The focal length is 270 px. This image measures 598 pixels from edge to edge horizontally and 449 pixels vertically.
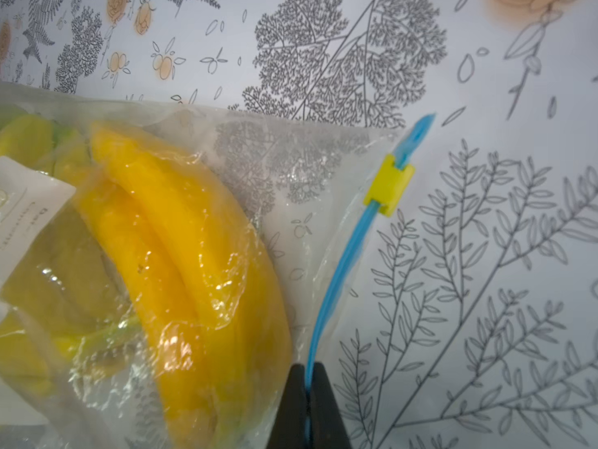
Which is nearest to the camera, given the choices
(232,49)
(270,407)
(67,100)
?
(270,407)

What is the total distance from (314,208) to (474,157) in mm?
62

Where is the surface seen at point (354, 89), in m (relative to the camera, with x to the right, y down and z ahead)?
(0.023, -0.052, 0.112)

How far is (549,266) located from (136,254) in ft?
0.47

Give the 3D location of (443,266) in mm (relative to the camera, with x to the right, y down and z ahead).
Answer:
(50, 14, 96)

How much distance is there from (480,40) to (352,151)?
54 millimetres

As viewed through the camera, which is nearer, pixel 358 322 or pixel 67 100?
pixel 358 322

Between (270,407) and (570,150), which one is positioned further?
(270,407)

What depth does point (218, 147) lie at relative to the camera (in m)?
0.15

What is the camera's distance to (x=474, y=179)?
0.300 feet

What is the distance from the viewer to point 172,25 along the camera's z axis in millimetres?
168

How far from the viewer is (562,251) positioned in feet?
0.26

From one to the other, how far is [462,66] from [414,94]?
0.054ft

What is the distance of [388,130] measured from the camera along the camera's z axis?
0.345ft

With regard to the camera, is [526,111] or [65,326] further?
[65,326]

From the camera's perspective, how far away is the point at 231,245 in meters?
0.11

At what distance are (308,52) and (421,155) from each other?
67 millimetres

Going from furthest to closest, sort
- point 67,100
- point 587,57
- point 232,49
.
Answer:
point 67,100
point 232,49
point 587,57

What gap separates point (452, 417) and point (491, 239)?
0.06 meters

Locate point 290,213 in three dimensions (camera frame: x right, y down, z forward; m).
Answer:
(-0.004, -0.005, 0.126)

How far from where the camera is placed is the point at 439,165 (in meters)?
0.10

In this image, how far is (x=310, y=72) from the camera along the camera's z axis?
0.399ft

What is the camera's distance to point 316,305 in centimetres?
11.9
